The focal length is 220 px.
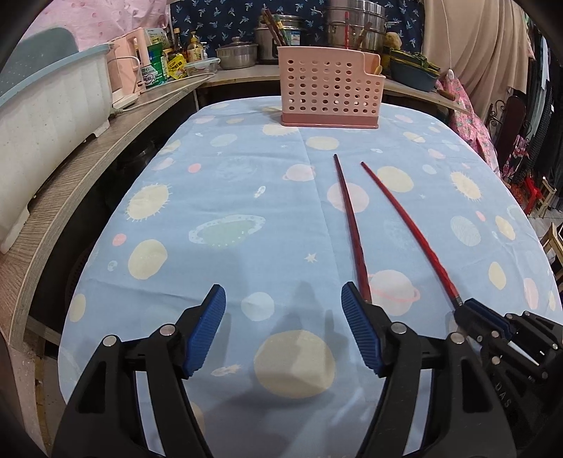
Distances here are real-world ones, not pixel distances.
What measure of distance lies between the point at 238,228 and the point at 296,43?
0.960m

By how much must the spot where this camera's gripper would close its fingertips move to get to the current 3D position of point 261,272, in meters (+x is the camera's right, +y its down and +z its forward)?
(-0.017, 0.001, 0.041)

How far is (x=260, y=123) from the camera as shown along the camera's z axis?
362mm

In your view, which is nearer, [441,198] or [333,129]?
[441,198]

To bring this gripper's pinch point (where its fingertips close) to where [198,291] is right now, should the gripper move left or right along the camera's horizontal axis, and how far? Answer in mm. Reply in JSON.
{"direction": "left", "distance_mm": 67}

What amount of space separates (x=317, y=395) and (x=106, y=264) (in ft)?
0.768

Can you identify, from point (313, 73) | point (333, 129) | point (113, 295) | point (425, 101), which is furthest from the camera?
point (425, 101)

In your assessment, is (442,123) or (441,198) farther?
(442,123)

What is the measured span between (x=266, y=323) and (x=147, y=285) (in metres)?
0.113

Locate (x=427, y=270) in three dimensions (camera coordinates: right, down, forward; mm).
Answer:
(133, 38, 163)

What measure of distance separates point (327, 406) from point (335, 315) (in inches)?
2.67

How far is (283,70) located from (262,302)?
0.334 m

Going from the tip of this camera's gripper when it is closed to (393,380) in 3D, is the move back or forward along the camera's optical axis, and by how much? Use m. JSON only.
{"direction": "back", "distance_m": 0.083}

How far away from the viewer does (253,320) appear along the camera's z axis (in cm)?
14.6

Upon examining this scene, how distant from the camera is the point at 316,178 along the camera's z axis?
0.247 meters

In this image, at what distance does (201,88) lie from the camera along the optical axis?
1.893 feet

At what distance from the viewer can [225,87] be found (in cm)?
63.7

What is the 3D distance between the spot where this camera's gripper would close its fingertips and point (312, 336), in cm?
4.6

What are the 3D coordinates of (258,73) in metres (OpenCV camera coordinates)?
(-0.081, -0.540, 0.613)

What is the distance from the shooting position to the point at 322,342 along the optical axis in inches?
5.25

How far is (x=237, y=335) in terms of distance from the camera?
13.8cm

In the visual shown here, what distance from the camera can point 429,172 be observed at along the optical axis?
0.258m

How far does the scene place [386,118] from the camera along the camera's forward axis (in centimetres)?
39.6

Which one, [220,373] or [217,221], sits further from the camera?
[217,221]

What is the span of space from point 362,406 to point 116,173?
667 millimetres

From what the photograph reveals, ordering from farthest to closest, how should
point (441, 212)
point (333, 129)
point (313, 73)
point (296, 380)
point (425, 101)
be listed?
point (425, 101)
point (333, 129)
point (313, 73)
point (441, 212)
point (296, 380)

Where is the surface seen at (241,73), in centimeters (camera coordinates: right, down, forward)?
(-14.9, -56.5, 63.4)
